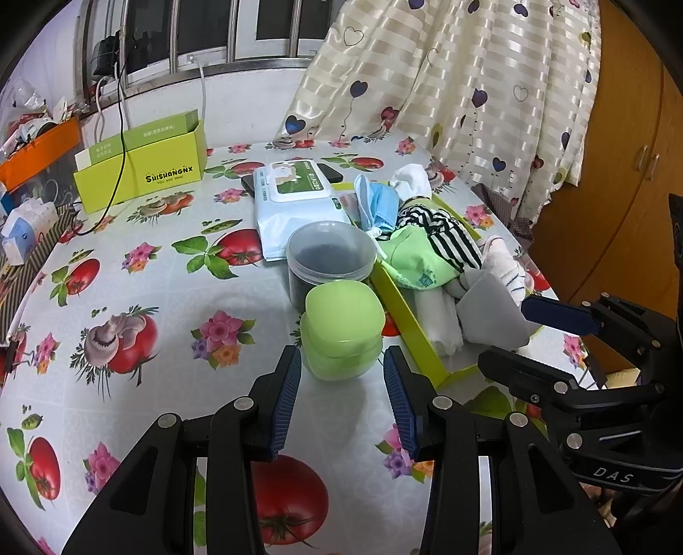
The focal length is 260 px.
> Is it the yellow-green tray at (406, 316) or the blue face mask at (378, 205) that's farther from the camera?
blue face mask
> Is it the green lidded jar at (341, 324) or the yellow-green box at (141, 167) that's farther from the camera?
yellow-green box
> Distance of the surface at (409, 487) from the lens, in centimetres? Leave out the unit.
13.6
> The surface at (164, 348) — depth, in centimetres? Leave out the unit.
18.6
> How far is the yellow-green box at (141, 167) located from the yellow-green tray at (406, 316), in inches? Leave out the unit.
19.0
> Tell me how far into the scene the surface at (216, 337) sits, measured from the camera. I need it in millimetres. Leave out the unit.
202
